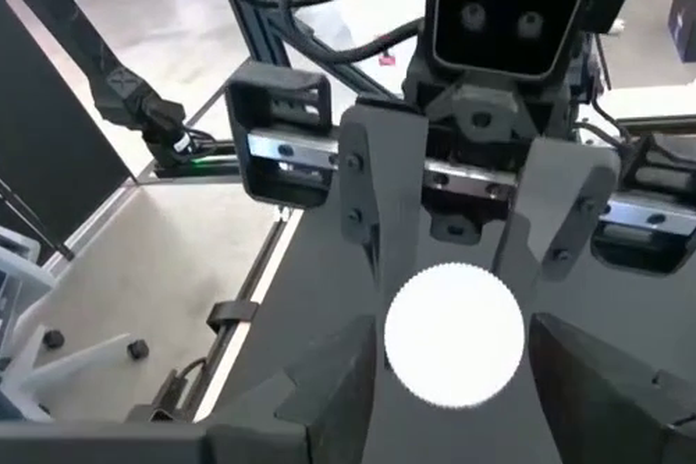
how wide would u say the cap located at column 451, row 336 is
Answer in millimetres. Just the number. 26
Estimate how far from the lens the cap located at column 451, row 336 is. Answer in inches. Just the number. 3.3
